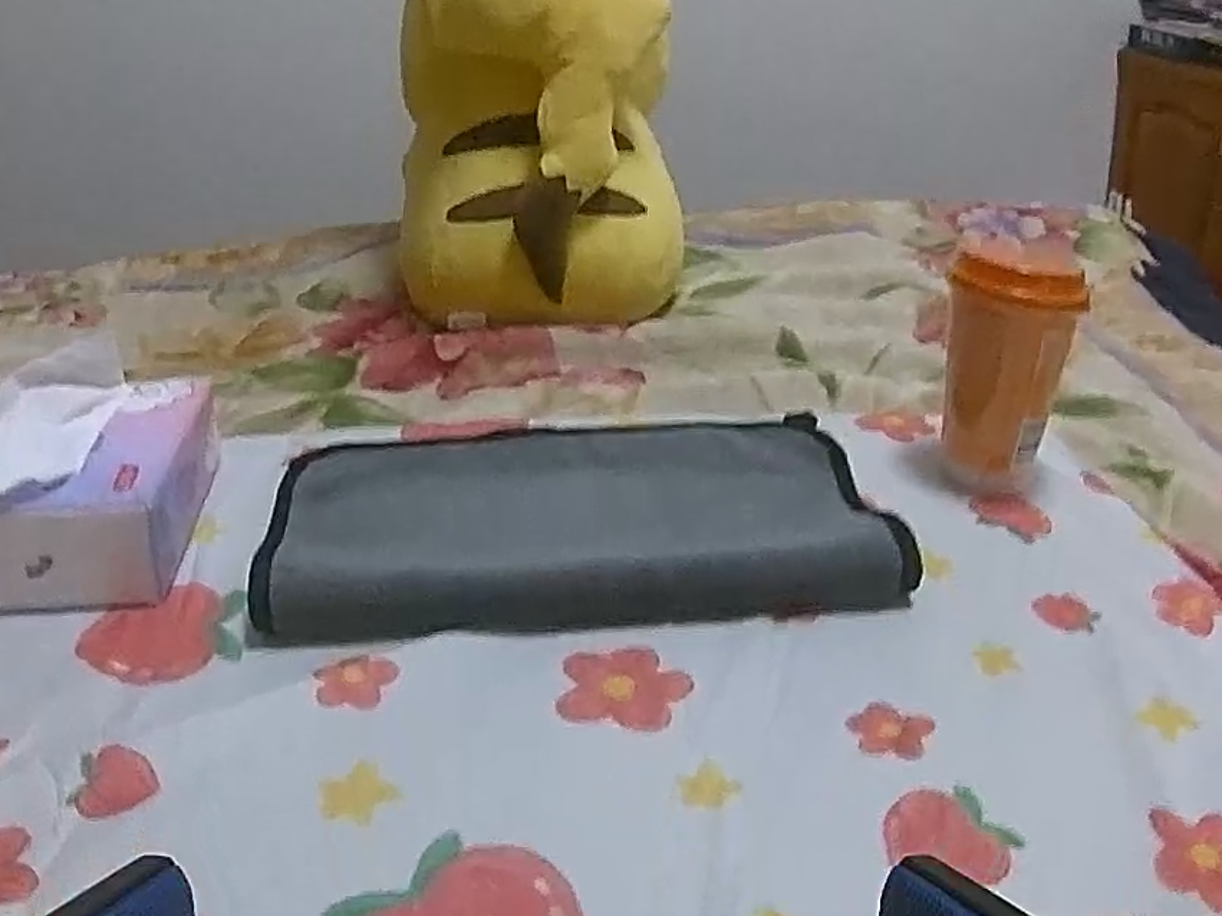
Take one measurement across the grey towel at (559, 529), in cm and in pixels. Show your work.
Actual size ≈ 30.5 cm
Opposite edges: (260, 547), (878, 510)
Size in the image = √((878 − 260)² + (547 − 510)²) = 619 px
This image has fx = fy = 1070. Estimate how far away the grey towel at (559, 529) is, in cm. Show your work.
Distance = focal length × actual size ÷ size in the image = 1070 × 30.5 ÷ 619 = 52.7 cm
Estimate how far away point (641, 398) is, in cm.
72.5
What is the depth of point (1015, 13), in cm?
161.9
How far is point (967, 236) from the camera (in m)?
1.068
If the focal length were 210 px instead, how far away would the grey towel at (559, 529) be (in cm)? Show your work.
Distance = focal length × actual size ÷ size in the image = 210 × 30.5 ÷ 619 = 10.3 cm
